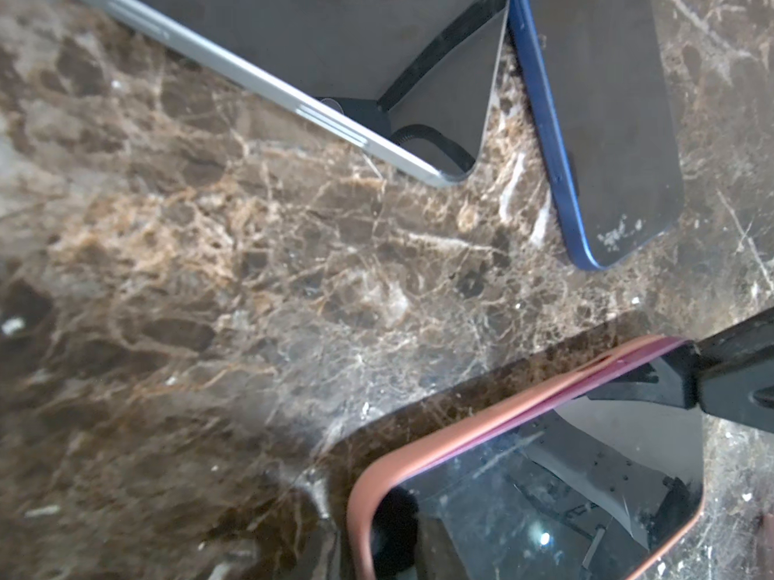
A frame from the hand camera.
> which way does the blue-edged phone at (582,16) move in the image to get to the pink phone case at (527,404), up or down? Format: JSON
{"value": "down"}
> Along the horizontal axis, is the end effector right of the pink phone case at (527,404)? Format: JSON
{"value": false}
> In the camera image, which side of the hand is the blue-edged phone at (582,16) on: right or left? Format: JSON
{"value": "right"}
